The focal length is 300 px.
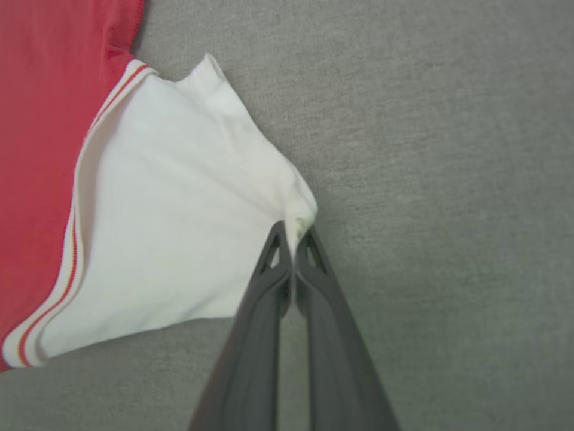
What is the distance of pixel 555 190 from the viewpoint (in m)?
0.117

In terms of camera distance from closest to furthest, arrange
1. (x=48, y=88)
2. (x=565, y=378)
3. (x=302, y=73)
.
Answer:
1. (x=565, y=378)
2. (x=302, y=73)
3. (x=48, y=88)

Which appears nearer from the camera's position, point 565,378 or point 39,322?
point 565,378

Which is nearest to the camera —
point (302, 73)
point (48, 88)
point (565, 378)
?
point (565, 378)

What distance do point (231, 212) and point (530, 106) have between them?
14.1 centimetres

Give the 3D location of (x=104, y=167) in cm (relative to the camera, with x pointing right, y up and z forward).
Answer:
(-9.8, 2.6, 15.6)

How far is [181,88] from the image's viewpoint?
0.157 meters

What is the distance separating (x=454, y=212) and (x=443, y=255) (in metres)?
0.018

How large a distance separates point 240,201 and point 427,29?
0.125 metres

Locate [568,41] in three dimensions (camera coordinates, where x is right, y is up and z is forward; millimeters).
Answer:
(128, 80, 124)

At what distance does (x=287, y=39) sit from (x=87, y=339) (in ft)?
0.618

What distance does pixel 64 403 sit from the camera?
0.487ft

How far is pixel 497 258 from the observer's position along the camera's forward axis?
0.117 m

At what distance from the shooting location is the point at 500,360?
0.366ft

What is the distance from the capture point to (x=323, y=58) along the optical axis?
14.8cm

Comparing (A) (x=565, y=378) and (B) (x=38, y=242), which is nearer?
(A) (x=565, y=378)

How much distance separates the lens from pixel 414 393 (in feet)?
0.380

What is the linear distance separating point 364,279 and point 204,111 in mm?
113

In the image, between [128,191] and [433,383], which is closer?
[433,383]

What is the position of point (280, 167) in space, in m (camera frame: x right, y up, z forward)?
(-0.003, 0.021, 0.129)

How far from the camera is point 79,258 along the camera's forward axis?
15.0 cm

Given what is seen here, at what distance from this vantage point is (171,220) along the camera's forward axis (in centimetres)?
14.4
